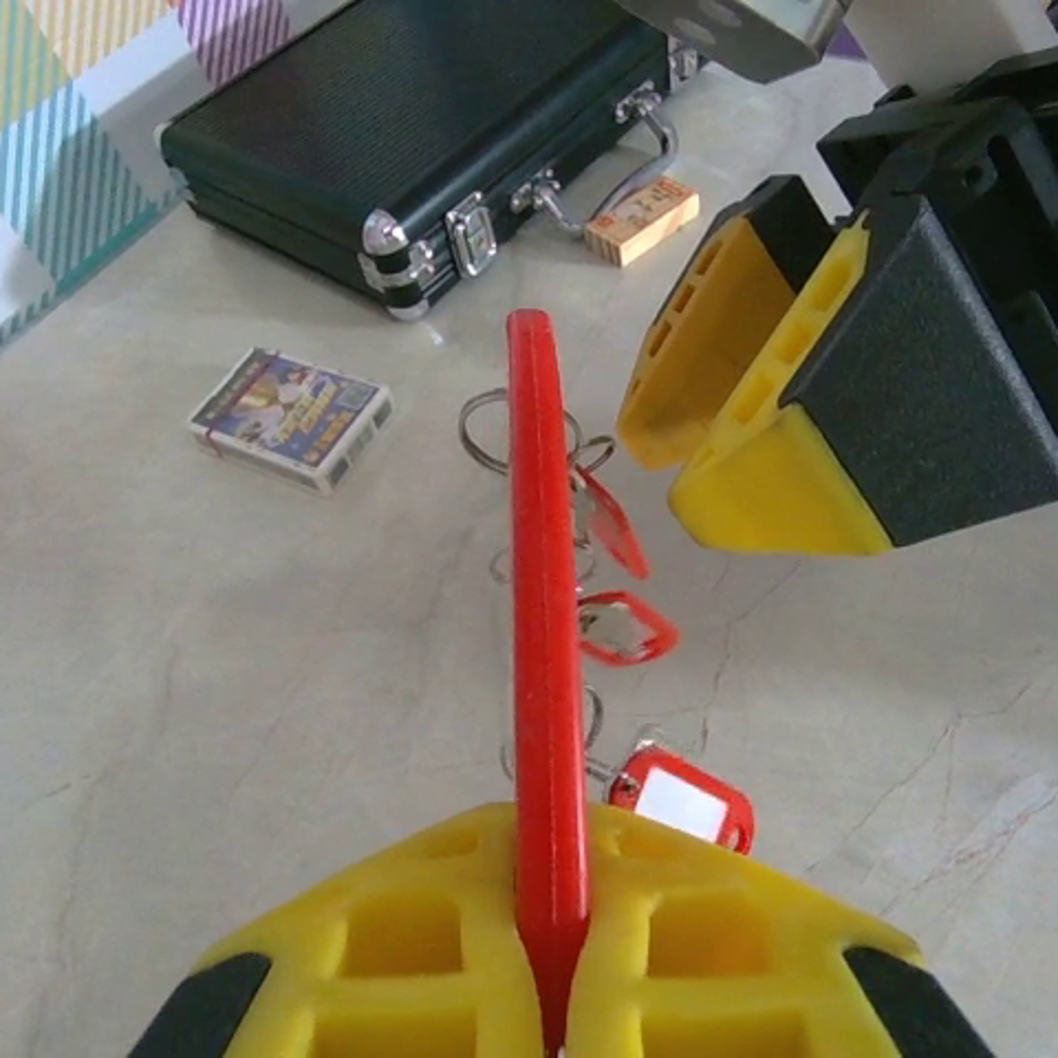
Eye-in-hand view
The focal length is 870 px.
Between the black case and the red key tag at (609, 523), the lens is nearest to the red key tag.
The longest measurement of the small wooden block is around 0.063 m.
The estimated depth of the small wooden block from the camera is 0.467 m.
